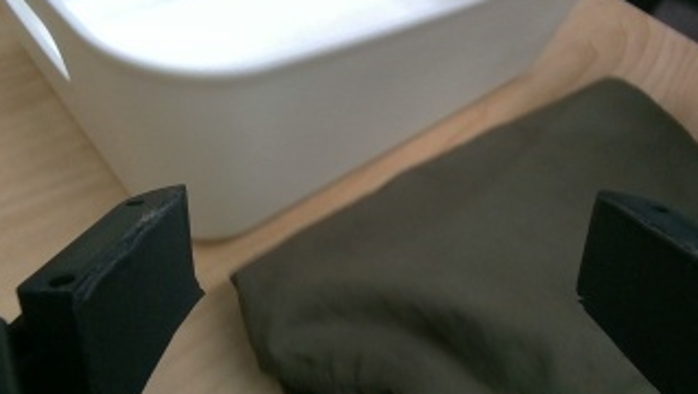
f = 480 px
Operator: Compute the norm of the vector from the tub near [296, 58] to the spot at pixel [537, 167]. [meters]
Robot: 0.151 m
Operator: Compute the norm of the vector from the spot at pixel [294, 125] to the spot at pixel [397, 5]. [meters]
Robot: 0.208 m
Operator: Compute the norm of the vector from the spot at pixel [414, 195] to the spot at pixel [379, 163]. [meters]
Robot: 0.032 m
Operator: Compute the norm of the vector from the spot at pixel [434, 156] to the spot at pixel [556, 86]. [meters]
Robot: 0.129 m
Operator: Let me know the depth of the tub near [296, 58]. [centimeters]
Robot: 13.2 cm
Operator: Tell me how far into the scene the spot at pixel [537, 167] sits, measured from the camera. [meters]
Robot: 0.235 m
